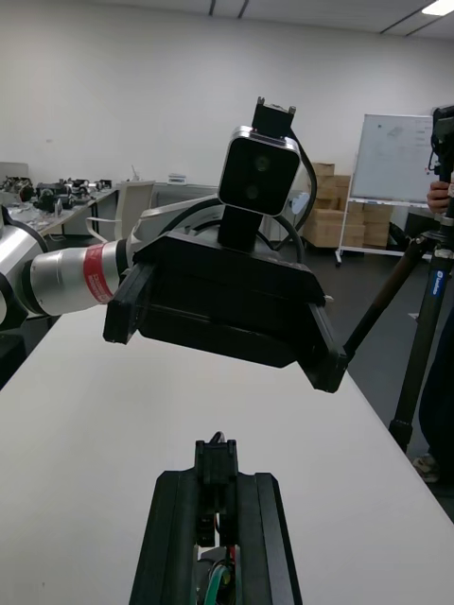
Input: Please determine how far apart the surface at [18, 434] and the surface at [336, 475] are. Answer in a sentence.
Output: It comes to 50.9 cm.
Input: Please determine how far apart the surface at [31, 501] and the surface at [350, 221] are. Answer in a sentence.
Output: It comes to 499.2 cm.
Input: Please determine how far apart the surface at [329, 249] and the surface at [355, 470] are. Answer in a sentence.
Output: It comes to 494.8 cm.
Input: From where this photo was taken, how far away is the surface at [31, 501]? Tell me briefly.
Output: 48.5 cm or so.
